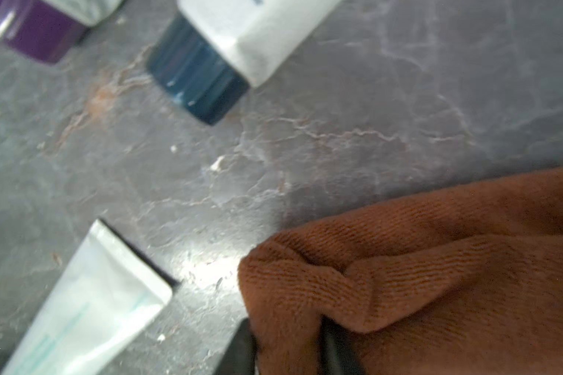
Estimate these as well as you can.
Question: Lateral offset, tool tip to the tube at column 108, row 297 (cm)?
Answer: left 9.4

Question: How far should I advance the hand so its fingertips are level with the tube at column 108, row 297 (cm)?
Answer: 3.2

